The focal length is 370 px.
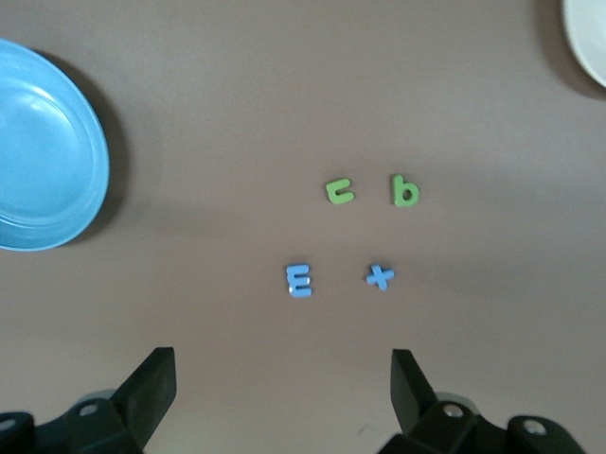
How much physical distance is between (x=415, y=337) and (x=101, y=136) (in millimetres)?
392

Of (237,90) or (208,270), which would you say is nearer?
(237,90)

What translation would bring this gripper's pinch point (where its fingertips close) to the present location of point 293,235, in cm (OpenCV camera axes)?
(-0.4, -5.8, 22.9)

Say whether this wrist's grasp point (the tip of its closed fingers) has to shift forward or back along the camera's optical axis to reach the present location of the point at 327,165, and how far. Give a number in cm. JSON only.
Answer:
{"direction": "forward", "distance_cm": 20.8}

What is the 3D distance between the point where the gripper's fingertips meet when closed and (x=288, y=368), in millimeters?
295

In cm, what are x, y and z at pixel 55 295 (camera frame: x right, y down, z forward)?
(-28.6, 7.4, 41.4)

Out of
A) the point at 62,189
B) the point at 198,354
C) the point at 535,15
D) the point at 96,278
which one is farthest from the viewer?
the point at 198,354

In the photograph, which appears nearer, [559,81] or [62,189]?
[559,81]

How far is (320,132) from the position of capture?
14.29 inches

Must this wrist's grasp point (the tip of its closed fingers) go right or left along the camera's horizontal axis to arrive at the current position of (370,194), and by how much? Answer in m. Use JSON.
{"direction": "right", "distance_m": 0.077}

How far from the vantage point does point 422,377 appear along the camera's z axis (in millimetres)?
125

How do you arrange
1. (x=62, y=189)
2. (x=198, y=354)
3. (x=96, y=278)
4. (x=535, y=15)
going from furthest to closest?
(x=198, y=354), (x=96, y=278), (x=62, y=189), (x=535, y=15)

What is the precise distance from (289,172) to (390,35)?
159 mm

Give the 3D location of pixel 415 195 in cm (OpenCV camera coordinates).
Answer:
(11.1, -3.6, 37.3)

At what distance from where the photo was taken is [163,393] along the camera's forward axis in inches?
5.49

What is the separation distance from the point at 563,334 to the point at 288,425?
1.152 feet

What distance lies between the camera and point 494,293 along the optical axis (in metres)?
0.413

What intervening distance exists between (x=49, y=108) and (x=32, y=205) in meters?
0.103

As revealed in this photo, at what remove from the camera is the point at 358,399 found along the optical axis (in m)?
0.454

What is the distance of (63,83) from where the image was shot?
1.094 feet

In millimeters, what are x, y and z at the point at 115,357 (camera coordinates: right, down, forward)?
(-228, 153, 437)

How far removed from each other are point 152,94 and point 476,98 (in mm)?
314

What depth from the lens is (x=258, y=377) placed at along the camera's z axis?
0.445m

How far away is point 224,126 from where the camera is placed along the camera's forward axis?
361 mm

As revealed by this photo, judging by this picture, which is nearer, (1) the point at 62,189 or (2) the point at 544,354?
(1) the point at 62,189

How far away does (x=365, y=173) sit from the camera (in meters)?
0.375

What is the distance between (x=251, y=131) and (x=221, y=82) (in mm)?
53
